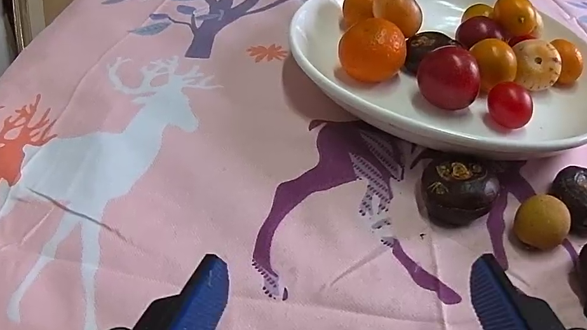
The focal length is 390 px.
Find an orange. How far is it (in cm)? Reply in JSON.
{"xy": [373, 47], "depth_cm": 24.3}
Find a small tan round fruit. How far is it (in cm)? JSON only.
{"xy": [542, 222], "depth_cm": 16.9}
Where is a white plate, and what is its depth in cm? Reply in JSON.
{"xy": [570, 116], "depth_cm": 25.0}
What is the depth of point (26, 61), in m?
0.297
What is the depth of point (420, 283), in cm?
16.6
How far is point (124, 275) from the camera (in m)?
0.154
